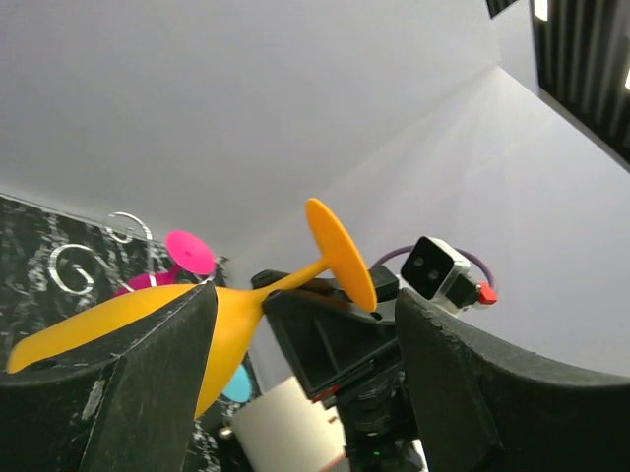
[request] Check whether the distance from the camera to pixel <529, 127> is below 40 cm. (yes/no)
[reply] no
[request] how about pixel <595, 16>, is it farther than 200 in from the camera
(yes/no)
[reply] no
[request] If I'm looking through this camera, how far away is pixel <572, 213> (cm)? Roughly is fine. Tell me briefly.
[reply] Measured from the camera, pixel <572, 213> is 75 cm away.
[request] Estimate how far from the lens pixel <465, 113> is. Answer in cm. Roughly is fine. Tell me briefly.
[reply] The z-distance from the camera to pixel <465, 113> is 96 cm.
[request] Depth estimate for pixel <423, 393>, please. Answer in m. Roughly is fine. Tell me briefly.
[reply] From the viewpoint of this photo, pixel <423, 393> is 0.11 m away.
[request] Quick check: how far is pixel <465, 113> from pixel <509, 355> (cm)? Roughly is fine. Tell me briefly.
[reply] Pixel <465, 113> and pixel <509, 355> sit about 101 cm from each other.
